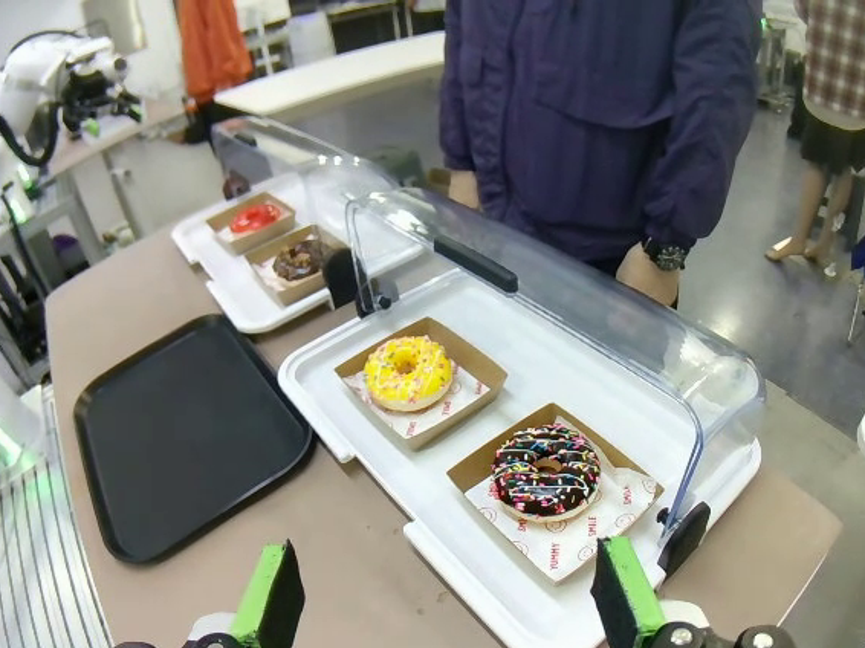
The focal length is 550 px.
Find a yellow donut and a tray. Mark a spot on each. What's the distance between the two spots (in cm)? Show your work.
Yellow donut: at (408, 373), depth ≈ 56.5 cm
Tray: at (187, 428), depth ≈ 57.6 cm
Difference in the image plane ≈ 27.3 cm
Depth difference = 57.6 − 56.5 = 1.1 cm
Total distance = √(difference in the image plane² + depth difference²) = √(27.3² + 1.1²) = 27.3 cm
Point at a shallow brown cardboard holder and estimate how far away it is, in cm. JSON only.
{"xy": [472, 359], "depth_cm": 59.0}
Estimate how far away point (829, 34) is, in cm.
144.8
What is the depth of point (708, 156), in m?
0.61
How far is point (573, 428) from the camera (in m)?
0.50
